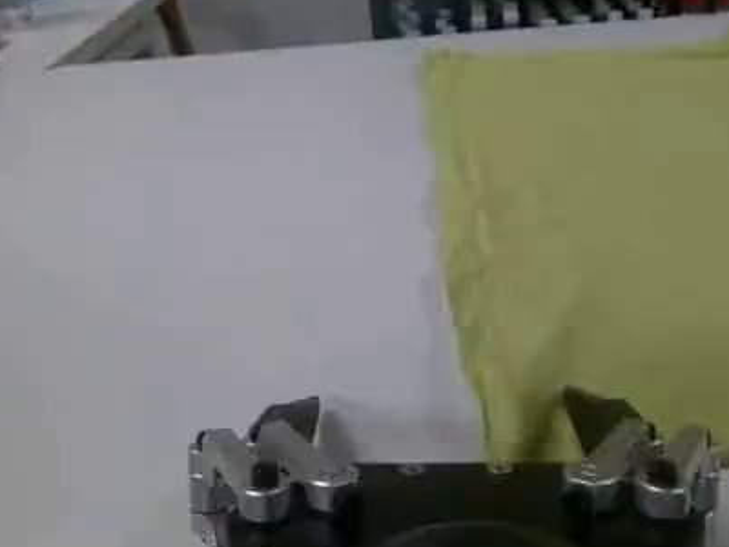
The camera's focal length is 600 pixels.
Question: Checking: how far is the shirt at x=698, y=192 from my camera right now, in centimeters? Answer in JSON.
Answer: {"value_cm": 32.4}

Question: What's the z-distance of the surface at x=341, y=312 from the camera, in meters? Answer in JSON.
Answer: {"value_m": 0.283}

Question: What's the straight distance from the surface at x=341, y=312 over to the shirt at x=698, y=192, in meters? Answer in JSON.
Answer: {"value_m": 0.213}

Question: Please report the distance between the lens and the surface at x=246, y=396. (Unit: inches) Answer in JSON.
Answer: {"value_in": 9.8}

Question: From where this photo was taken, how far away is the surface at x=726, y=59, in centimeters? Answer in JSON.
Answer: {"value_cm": 47.0}

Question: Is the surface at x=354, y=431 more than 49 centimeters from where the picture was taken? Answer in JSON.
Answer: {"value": false}

